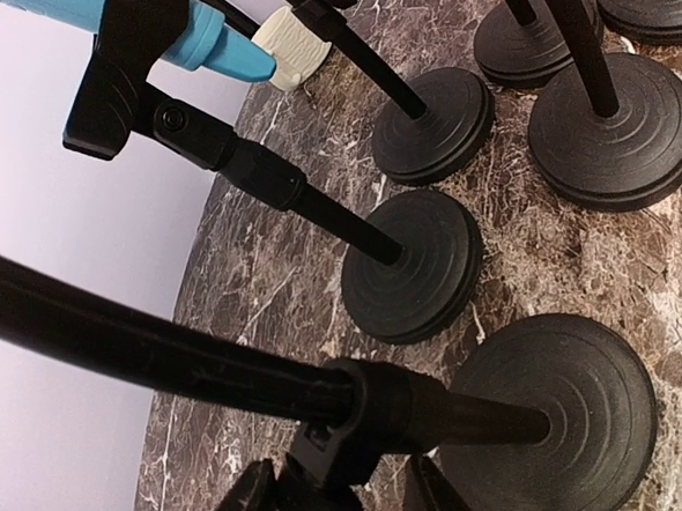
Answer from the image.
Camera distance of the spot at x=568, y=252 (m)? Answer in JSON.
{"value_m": 0.195}
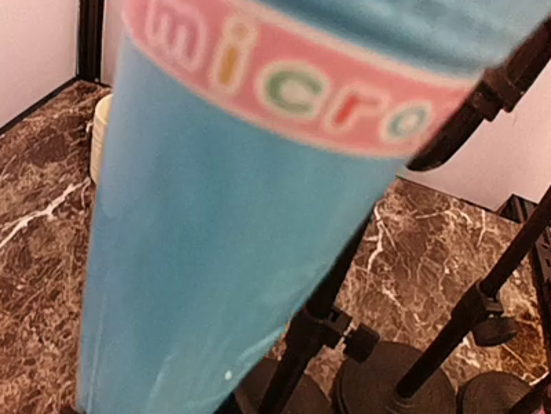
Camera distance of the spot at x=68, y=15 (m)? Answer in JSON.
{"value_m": 0.640}
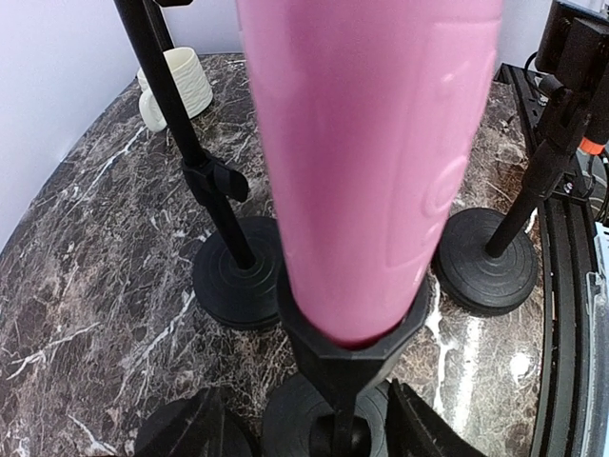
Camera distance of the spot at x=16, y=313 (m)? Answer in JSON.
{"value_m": 0.306}
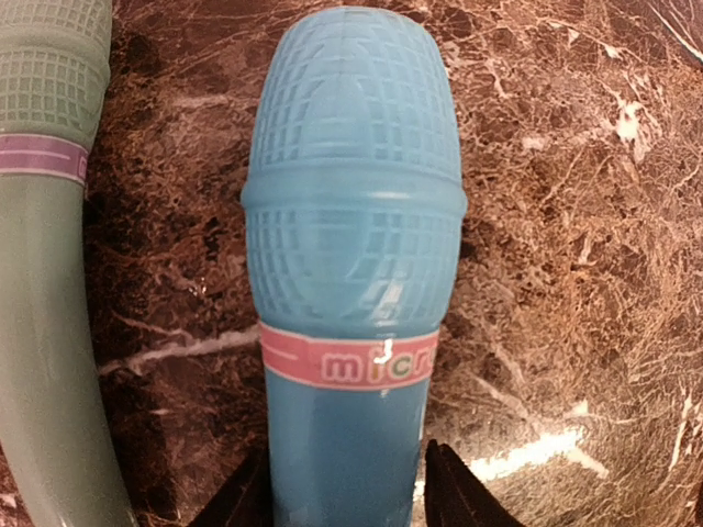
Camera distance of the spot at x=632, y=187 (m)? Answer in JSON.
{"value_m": 0.113}
